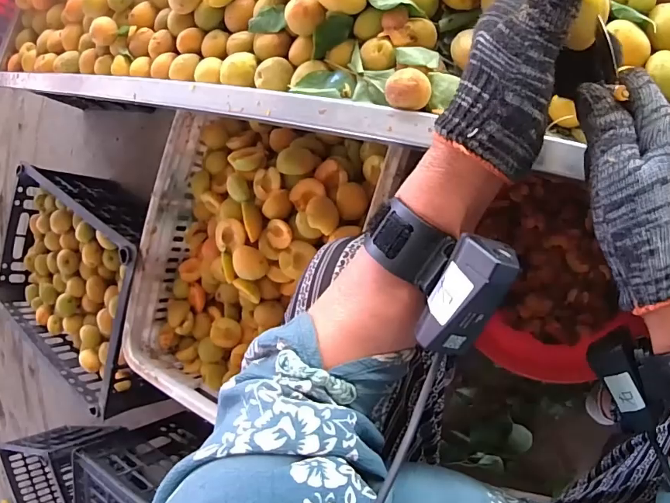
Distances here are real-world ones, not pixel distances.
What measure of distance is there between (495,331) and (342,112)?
0.318 meters

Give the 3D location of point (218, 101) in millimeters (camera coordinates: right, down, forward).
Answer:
(-112, -138, 425)

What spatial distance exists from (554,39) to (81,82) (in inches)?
21.54

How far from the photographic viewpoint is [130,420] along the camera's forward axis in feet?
3.485

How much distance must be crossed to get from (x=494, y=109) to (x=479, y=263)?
0.079m

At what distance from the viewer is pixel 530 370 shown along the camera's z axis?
0.476 m

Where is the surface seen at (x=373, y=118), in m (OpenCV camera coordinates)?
(0.029, -0.103, 0.363)

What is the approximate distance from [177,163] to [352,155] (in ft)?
0.895

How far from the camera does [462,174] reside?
0.249 metres

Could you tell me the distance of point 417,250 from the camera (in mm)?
266

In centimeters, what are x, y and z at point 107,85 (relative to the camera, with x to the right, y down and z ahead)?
(-27.6, -18.7, 49.6)

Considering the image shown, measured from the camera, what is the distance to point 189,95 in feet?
1.453

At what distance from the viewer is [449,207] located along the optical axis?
258 mm

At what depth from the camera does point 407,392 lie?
1.243 feet

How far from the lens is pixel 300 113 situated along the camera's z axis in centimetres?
38.7

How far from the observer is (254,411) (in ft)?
0.897

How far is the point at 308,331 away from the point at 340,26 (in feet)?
0.889
